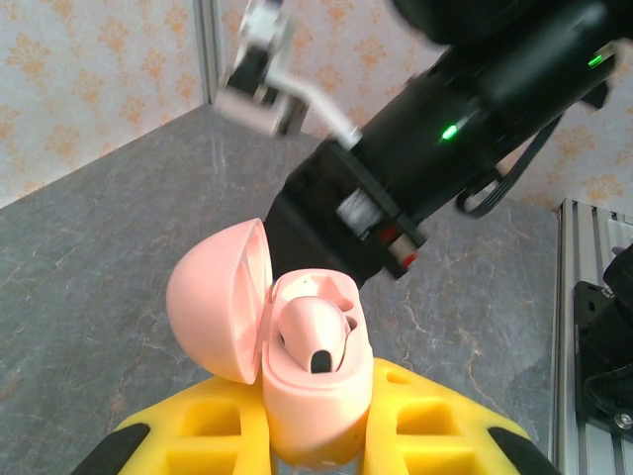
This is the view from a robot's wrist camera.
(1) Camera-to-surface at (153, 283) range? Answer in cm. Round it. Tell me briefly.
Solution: The surface at (153, 283) sits 45 cm from the camera.
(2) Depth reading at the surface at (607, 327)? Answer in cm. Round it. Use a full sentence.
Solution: Along the camera's viewing axis, the surface at (607, 327) is 40 cm out.
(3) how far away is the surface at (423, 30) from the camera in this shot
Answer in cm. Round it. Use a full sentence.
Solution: Seen from the camera, the surface at (423, 30) lies at a depth of 15 cm.
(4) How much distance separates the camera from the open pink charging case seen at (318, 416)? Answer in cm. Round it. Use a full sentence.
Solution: From the lens, the open pink charging case seen at (318, 416) is about 6 cm away.
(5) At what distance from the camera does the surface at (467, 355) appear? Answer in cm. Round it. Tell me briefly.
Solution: The surface at (467, 355) sits 41 cm from the camera.
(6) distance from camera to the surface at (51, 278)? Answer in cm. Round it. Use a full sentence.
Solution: From where the picture was taken, the surface at (51, 278) is about 44 cm away.
